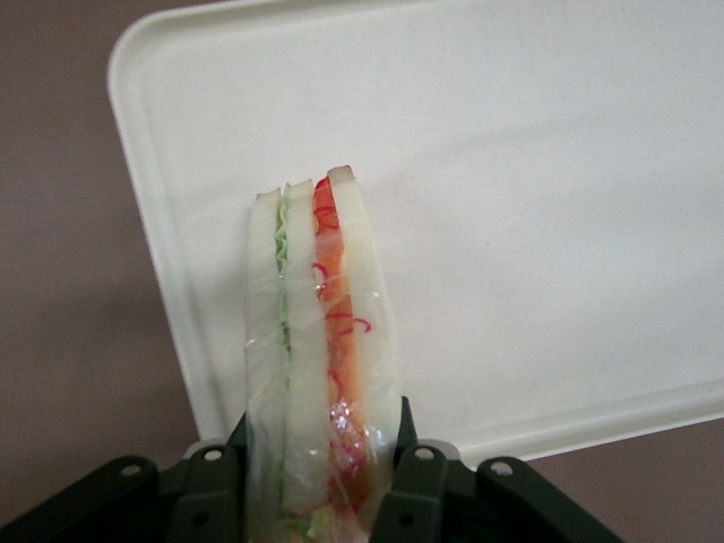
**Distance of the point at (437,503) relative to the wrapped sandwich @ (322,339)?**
6.2 centimetres

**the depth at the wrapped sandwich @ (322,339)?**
13.9 centimetres

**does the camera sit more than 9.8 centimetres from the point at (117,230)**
Yes

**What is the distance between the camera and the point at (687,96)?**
24.0 centimetres

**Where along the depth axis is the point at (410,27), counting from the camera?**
22.3 centimetres

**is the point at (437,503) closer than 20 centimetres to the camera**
Yes

